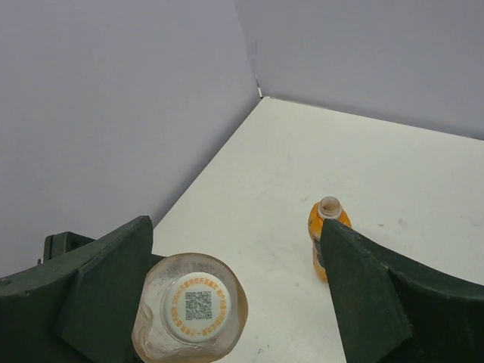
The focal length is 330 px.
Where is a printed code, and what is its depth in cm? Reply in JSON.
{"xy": [198, 298], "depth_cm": 14.3}
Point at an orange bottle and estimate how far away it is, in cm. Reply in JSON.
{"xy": [327, 209], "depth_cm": 44.4}
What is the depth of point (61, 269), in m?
0.084
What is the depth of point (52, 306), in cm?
7.1
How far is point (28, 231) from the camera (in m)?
0.549
